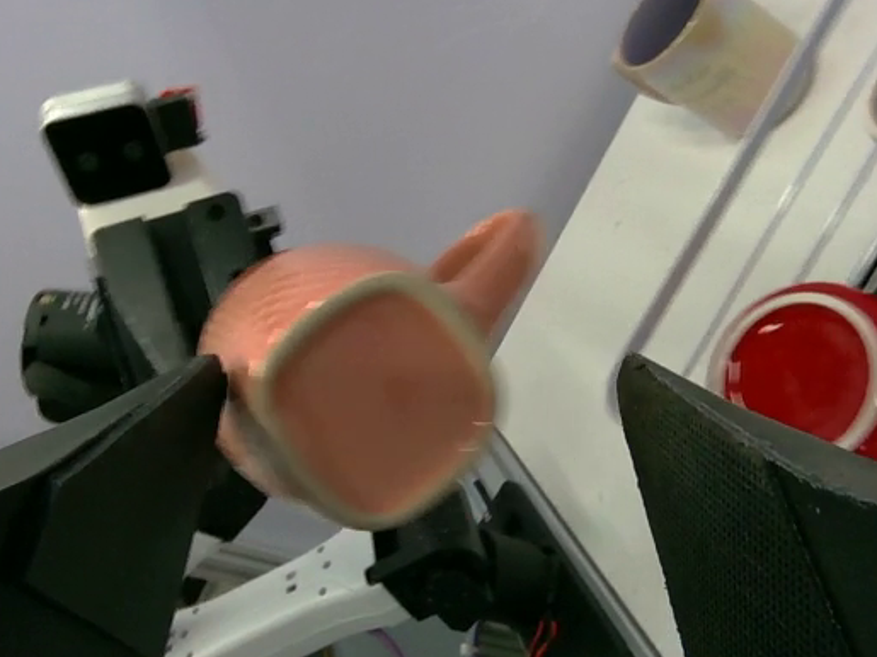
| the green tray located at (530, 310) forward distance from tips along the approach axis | No green tray in this image |
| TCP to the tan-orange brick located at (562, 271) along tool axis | No tan-orange brick in view |
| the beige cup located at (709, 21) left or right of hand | Right |
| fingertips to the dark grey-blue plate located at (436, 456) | Not in view |
